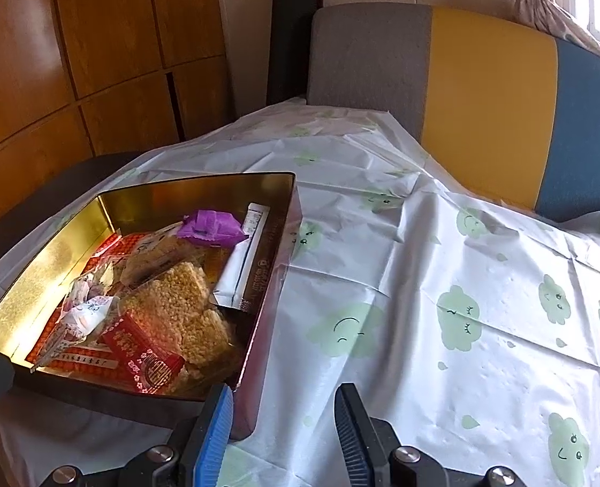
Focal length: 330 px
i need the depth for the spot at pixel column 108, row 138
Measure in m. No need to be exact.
0.90 m
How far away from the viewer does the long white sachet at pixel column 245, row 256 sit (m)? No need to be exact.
0.26 m
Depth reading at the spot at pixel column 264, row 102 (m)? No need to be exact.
1.40 m
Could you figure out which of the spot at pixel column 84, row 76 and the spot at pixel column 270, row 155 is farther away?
the spot at pixel column 84, row 76
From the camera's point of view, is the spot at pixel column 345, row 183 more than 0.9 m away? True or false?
false
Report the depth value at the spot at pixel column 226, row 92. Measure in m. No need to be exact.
1.38 m
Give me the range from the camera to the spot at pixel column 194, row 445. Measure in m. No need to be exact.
0.07 m
